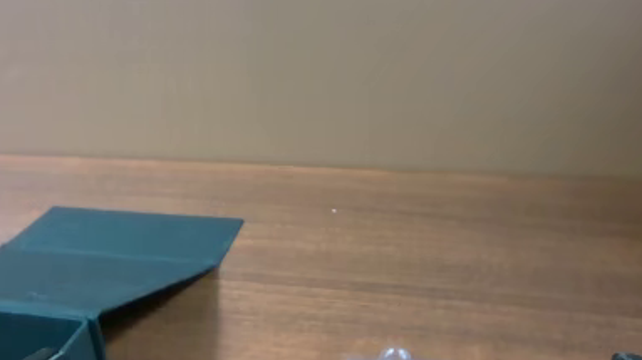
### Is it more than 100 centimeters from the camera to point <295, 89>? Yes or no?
No

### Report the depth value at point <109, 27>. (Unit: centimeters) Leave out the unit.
61.4

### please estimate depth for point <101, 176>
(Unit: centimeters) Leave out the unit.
63.6

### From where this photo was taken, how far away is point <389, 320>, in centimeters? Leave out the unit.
39.9

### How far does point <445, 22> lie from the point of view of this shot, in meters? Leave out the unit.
0.564

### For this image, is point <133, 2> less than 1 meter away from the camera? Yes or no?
Yes

